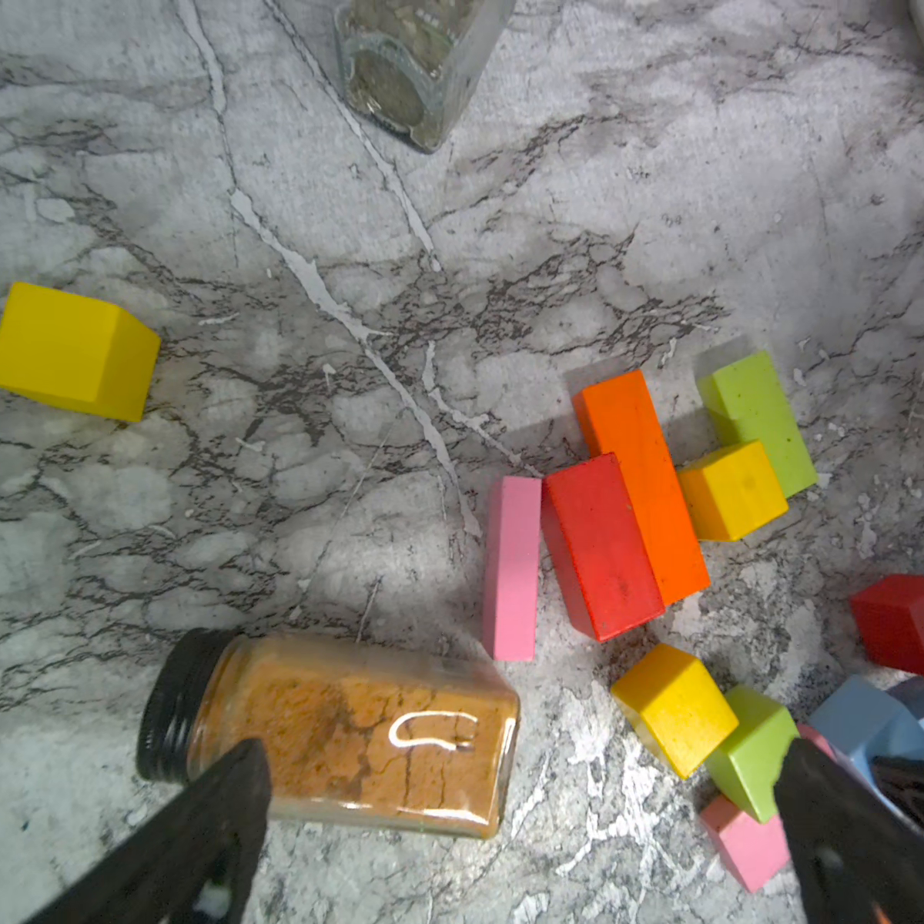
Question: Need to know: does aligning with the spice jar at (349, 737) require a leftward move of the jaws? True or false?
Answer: True

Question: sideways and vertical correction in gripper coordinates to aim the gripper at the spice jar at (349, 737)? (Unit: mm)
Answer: Left: 47 mm, then down: 44 mm

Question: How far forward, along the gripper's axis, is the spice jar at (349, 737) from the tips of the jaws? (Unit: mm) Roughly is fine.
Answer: ~39 mm

